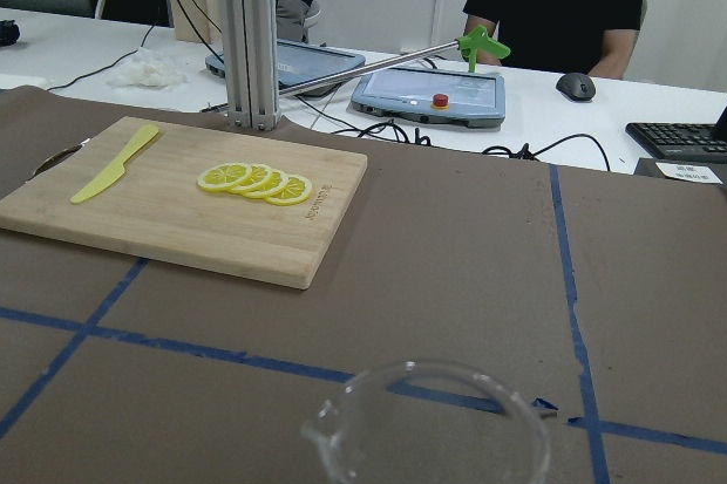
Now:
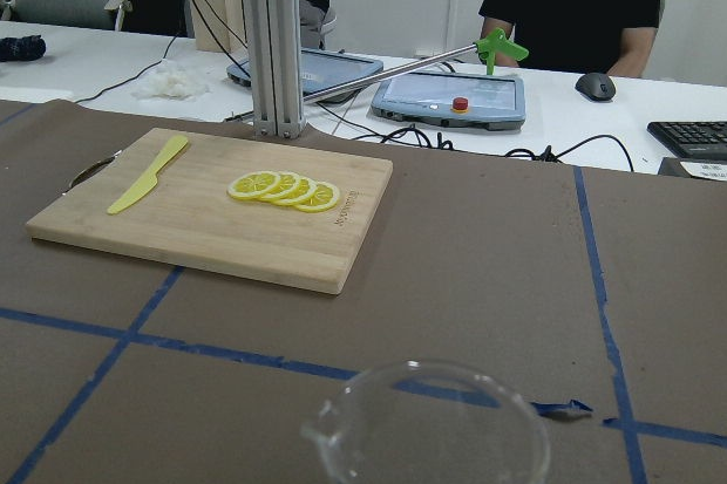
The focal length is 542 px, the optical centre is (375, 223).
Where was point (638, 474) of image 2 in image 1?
[601, 473]
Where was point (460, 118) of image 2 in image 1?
[439, 115]
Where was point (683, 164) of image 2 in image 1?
[658, 165]
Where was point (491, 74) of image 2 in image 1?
[473, 71]
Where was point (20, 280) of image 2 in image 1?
out of view
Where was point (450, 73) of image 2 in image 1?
[432, 69]
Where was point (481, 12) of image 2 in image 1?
[465, 9]
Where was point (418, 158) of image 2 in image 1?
[393, 153]
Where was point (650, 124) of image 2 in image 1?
[628, 125]
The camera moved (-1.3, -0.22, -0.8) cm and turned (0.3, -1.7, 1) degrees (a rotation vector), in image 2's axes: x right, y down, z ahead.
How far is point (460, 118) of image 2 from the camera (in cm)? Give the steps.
Match in image 1: (439, 115)
Lens distortion: small
Corrected for the turn = (439, 115) rotated by (-0.3, 1.7, -1) degrees = (453, 116)
Parallax in x = 453 - 460 = -7 px, too small to triangulate
Estimated depth ≈ 100.7 cm
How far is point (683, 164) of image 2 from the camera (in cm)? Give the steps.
Match in image 1: (658, 165)
Lens distortion: small
Corrected for the turn = (658, 165) rotated by (-0.3, 1.7, -1) degrees = (678, 162)
Parallax in x = 678 - 683 = -5 px, too small to triangulate
Estimated depth ≈ 80.0 cm
